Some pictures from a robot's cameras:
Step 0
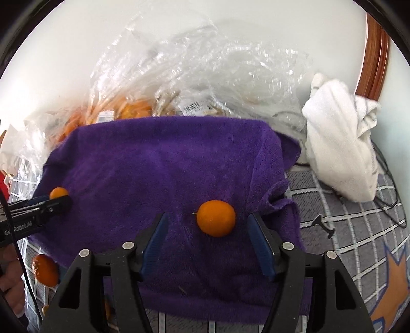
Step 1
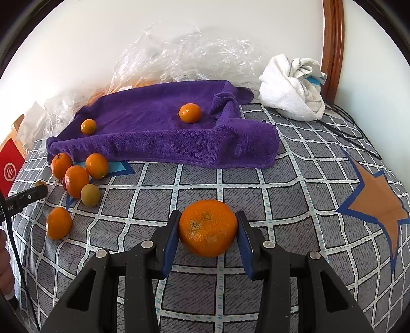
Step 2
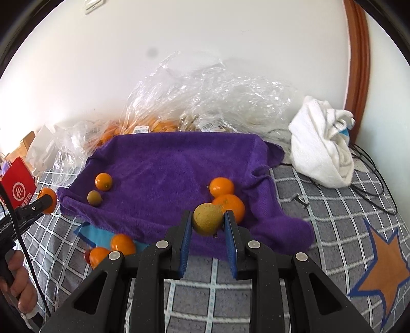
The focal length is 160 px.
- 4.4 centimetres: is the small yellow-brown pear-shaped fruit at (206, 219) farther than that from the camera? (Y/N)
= Y
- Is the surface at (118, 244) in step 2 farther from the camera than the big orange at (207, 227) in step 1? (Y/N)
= Y
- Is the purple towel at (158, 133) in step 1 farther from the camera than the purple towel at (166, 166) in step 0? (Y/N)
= N
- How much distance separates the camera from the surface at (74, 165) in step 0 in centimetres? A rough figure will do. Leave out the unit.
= 20
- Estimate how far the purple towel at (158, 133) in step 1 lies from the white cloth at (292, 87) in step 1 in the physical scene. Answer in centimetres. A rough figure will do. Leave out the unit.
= 22
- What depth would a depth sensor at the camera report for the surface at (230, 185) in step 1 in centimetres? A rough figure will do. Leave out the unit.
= 15
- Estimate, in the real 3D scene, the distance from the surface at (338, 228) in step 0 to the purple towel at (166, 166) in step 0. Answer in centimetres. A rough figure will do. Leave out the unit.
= 22
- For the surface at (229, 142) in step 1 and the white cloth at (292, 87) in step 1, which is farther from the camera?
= white cloth at (292, 87) in step 1
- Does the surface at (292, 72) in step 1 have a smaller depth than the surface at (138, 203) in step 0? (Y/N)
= N
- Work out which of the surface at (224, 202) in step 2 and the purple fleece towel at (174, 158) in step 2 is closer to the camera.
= surface at (224, 202) in step 2
